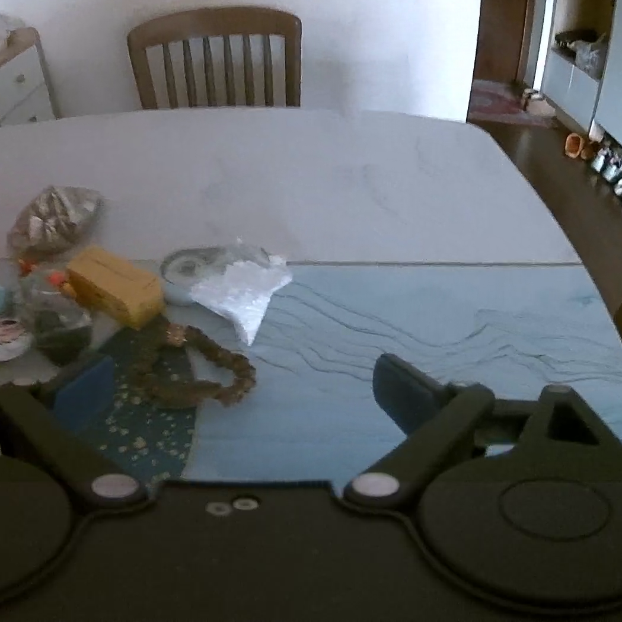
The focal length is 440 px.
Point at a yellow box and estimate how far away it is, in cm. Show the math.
Position in the image: (109, 283)
Opposite edges: (104, 312), (127, 261)
Apparent size = √((127 − 104)² + (312 − 261)²) = 56 px
Physical size ≈ 4.0 cm
Depth = focal length × physical size ÷ apparent size = 440 × 4.0 ÷ 56 = 31.4 cm
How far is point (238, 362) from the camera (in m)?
0.25
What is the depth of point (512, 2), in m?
2.08
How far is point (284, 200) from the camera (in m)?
0.39
